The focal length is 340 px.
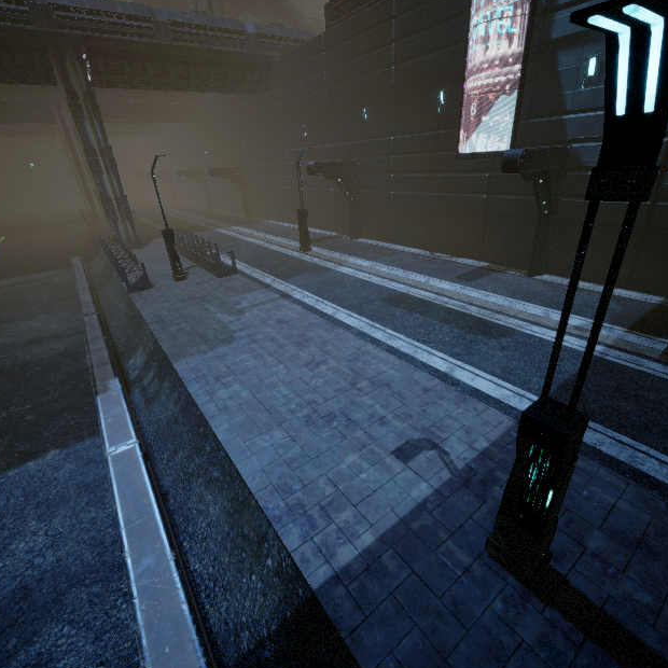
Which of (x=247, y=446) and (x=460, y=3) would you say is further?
(x=460, y=3)

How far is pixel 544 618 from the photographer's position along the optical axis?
4.13 m

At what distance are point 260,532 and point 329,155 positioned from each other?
2387 centimetres

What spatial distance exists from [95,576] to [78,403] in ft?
20.1

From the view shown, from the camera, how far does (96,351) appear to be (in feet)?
38.6

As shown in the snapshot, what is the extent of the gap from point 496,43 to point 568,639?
1816 centimetres

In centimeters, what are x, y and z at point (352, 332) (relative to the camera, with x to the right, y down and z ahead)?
(61, -6, 1109)

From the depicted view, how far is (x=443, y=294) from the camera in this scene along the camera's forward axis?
13.5 metres

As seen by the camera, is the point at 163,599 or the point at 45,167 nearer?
the point at 163,599

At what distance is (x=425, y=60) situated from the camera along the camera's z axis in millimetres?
16068

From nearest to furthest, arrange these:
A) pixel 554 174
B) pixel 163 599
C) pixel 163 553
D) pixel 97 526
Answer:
pixel 163 599 < pixel 163 553 < pixel 97 526 < pixel 554 174

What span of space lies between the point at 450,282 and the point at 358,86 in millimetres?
13606

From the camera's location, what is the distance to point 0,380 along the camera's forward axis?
11.9m

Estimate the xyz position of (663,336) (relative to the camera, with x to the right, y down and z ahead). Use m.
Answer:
(9.24, 0.07, 9.67)

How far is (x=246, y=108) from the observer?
101 feet

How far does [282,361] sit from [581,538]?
7227mm

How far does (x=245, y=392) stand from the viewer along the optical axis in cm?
853

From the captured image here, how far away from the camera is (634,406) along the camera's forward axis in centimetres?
724

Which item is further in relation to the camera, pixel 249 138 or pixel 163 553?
pixel 249 138

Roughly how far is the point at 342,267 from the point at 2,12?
70.4 feet

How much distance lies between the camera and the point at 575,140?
1255 cm

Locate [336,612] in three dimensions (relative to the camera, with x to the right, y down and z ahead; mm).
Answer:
(35, 3444, 4311)

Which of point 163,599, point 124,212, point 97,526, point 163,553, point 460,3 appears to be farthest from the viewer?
point 124,212
